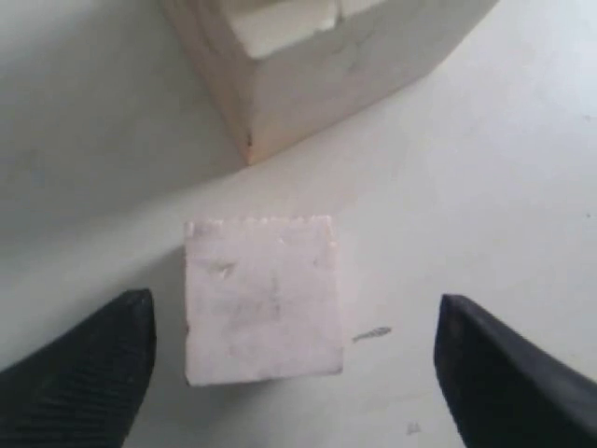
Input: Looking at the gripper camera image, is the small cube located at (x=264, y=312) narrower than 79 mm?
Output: Yes.
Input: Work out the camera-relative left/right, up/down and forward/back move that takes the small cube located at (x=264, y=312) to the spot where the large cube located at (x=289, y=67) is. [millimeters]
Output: 7 mm to the right, 56 mm up, 17 mm back.
